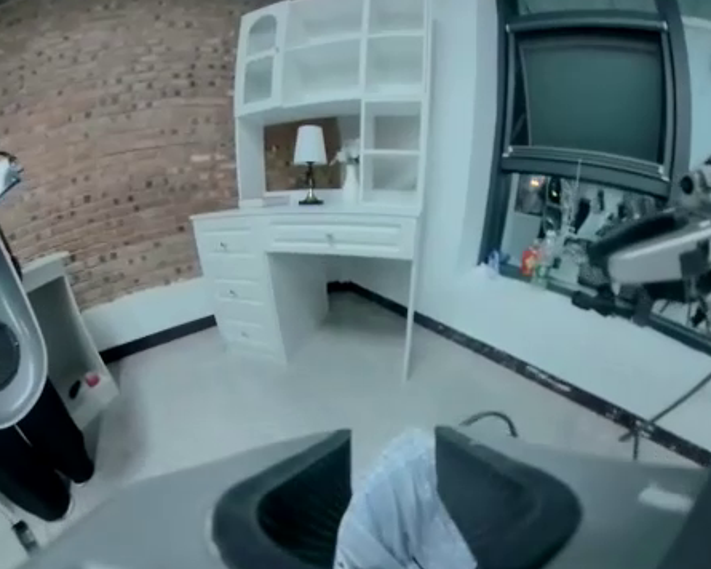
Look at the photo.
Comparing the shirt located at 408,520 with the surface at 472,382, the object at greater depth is the surface at 472,382.
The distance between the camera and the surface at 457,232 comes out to 114.5cm.
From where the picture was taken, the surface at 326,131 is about 130.7cm away.
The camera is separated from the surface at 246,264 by 98.8cm.
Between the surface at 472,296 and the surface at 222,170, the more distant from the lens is the surface at 222,170.
